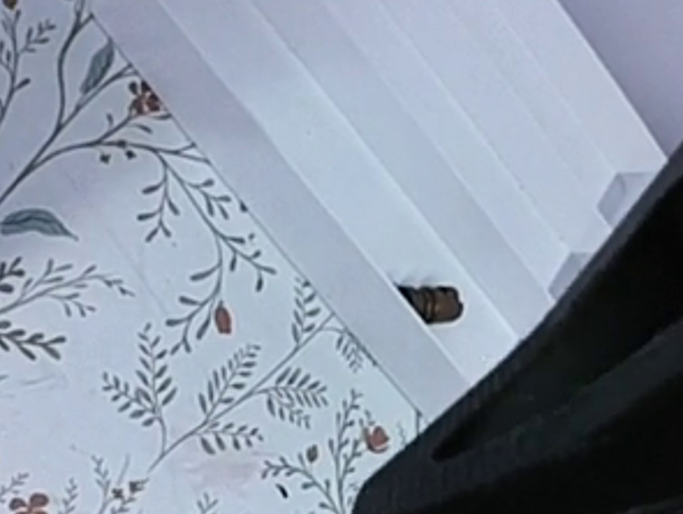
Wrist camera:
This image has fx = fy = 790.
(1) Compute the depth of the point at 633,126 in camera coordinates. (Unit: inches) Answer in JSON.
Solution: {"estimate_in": 18.8}
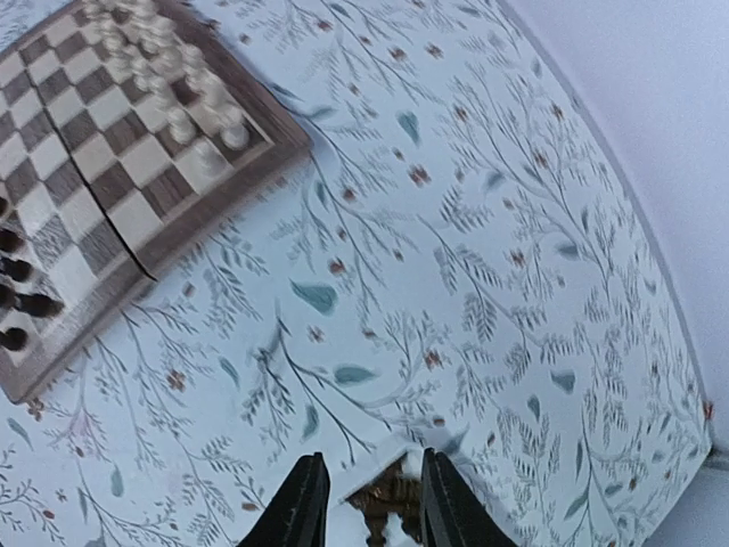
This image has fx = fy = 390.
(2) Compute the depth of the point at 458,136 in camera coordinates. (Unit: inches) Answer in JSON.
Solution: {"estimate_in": 12.6}
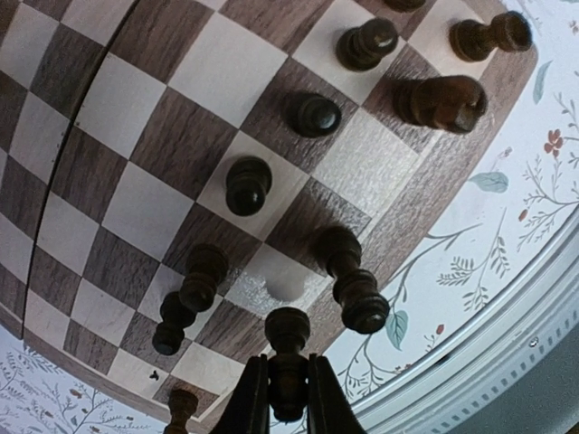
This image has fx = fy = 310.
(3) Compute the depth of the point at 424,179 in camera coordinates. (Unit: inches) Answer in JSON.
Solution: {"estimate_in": 4.4}
